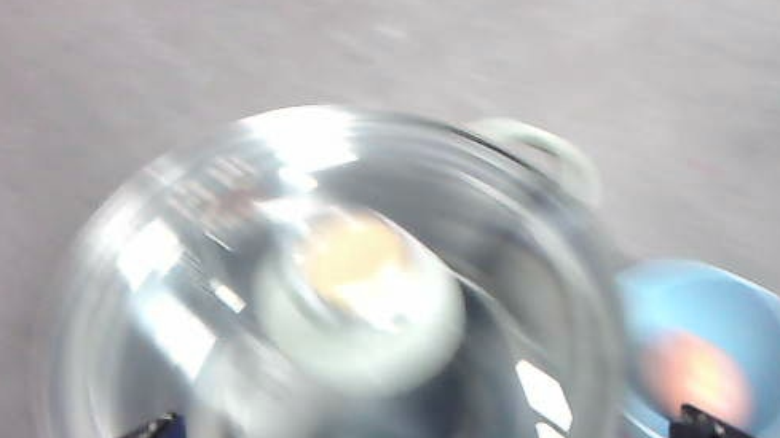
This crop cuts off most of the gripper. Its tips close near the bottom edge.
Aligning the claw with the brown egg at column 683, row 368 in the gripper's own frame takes 14.7 cm to the right and 12.2 cm down.
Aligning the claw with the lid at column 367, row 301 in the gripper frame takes 2.2 cm to the left and 2.1 cm down.
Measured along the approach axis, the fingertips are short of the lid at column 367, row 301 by 11.8 cm.
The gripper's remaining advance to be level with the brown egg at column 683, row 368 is 26.6 cm.
